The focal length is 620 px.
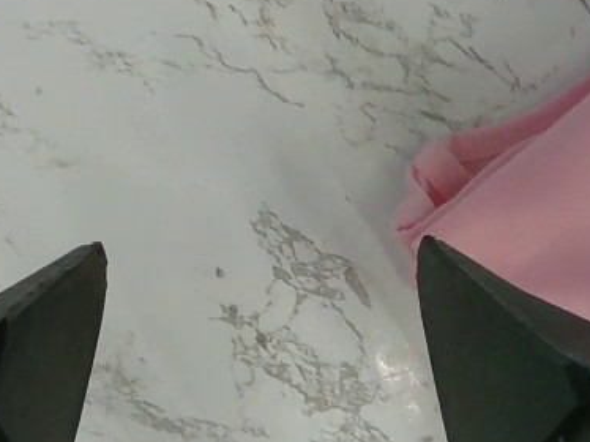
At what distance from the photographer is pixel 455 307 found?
124mm

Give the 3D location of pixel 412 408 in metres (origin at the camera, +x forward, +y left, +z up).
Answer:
(0.256, -0.047, -0.075)

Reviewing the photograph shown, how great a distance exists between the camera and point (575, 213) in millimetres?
210

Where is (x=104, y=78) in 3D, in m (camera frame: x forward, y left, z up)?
(0.290, 0.092, 0.069)

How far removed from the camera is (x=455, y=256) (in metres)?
0.14

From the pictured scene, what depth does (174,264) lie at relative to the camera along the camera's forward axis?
28.3cm

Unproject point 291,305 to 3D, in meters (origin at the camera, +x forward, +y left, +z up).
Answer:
(0.269, 0.002, -0.036)

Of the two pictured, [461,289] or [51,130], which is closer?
[461,289]

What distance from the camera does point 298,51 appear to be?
0.869ft

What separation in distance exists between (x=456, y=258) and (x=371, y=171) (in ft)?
0.42

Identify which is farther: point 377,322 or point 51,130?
point 51,130

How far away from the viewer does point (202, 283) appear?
27.9 centimetres

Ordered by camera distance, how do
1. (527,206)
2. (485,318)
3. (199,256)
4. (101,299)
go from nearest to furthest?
(485,318) → (101,299) → (527,206) → (199,256)

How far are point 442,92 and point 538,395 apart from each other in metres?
0.18

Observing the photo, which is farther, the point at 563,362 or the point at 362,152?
the point at 362,152

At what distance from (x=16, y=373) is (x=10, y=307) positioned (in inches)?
0.45

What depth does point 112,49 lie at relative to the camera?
28.9 centimetres

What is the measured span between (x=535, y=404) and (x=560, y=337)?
1.1 centimetres

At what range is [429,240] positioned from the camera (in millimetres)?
150

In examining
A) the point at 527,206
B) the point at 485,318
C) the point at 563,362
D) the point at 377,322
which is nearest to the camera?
the point at 563,362

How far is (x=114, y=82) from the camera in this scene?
11.38 inches

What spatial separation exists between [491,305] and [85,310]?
8.2 cm

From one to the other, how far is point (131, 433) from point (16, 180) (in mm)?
136
